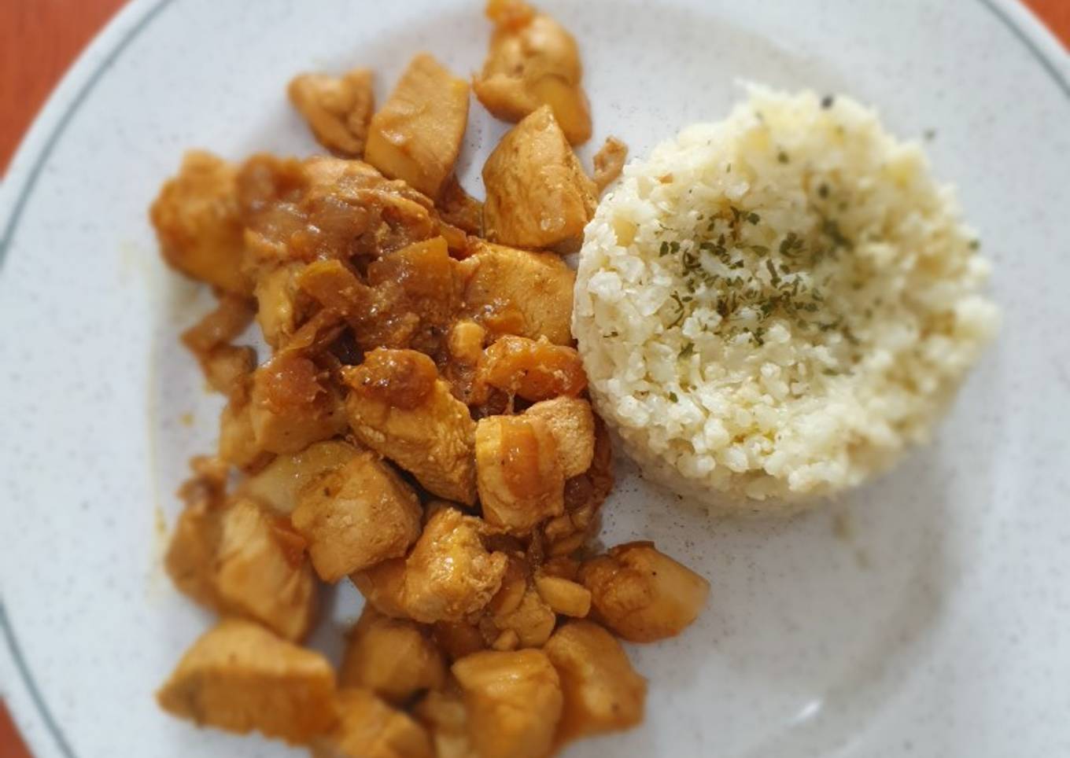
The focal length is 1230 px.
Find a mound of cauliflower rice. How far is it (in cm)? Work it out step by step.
Pixel: (778, 303)
Edges: (636, 460), (919, 149)
Apparent size = sqrt((919 - 636)^2 + (460 - 149)^2) = 420 px
Actual size ≈ 8.8 cm
Distance from the camera = focal length * actual size / apparent size = 1230 * 8.8 / 420 = 25.8 cm
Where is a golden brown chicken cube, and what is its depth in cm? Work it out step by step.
Pixel: (252, 683)
Edges: (174, 672), (332, 698)
Apparent size = sqrt((332 - 174)^2 + (698 - 672)^2) = 160 px
Actual size ≈ 2.8 cm
Distance from the camera = focal length * actual size / apparent size = 1230 * 2.8 / 160 = 21.5 cm
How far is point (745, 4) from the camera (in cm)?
29.2
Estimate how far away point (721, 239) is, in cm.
26.9
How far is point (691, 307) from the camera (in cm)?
27.0
